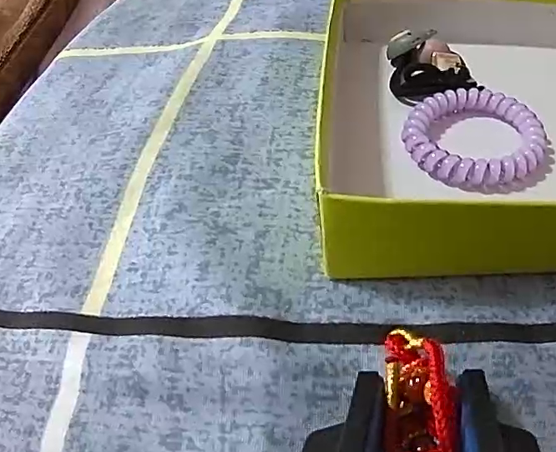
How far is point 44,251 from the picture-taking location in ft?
0.563

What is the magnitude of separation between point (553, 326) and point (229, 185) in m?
0.115

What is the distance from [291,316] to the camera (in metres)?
0.141

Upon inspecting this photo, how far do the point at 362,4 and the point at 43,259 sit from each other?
175mm

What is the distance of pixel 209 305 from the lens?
14.6cm

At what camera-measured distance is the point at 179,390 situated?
13.0 centimetres

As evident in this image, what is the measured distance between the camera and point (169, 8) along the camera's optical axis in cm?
29.7

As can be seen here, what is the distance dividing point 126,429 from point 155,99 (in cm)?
14.8

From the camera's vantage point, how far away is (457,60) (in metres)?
0.201

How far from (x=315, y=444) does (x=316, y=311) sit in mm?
51

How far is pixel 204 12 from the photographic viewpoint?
28.5 cm

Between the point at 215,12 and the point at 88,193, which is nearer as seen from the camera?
the point at 88,193

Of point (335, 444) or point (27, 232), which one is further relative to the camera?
point (27, 232)

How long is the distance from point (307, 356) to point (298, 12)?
204 mm

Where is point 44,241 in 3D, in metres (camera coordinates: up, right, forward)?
(-0.005, -0.087, 0.175)

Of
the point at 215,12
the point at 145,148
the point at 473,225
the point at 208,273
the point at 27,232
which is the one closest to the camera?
the point at 473,225

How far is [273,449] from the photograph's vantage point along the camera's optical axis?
11.7cm

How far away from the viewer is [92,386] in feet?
0.441

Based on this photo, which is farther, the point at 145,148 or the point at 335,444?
the point at 145,148

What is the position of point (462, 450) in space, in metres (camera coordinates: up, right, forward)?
(-0.045, 0.035, 0.090)

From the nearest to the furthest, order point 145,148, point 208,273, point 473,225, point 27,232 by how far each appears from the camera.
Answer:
point 473,225 → point 208,273 → point 27,232 → point 145,148

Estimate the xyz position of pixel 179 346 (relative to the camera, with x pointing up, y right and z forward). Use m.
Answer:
(-0.032, -0.029, 0.139)

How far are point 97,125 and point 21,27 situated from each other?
41.3 centimetres
